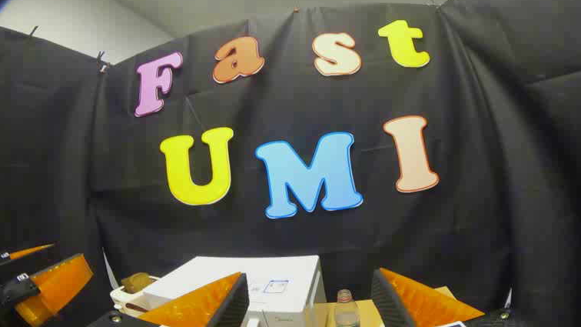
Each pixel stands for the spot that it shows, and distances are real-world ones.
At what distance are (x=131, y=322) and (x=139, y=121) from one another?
3.749 feet

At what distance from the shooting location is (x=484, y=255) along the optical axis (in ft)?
2.144

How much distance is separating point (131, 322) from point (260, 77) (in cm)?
100.2

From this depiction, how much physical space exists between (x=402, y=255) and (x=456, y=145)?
0.494 metres

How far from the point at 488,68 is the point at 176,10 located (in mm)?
2754

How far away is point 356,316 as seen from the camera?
0.444m

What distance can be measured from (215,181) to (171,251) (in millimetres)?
399

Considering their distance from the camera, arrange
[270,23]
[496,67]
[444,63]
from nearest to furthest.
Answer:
[496,67]
[444,63]
[270,23]

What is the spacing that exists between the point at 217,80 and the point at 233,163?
0.421 m

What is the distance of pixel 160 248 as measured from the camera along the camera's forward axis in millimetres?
893

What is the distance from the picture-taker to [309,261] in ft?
1.949

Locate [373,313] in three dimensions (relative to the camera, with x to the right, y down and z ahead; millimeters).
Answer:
(239, 500, 573)

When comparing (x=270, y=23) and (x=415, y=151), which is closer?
(x=415, y=151)

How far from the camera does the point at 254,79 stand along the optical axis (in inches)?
37.41

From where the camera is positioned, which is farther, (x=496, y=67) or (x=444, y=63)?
(x=444, y=63)

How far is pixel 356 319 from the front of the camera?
0.440 meters

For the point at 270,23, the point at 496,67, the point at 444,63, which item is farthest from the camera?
the point at 270,23

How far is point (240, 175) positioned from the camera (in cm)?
89.9

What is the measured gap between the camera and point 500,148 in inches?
25.43

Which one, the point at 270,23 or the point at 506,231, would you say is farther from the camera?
the point at 270,23

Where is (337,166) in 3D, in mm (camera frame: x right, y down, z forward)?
(163, 12, 843)

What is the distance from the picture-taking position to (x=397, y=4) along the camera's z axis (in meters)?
0.920

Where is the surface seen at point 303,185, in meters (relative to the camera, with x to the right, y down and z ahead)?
(0.047, 0.085, 0.856)
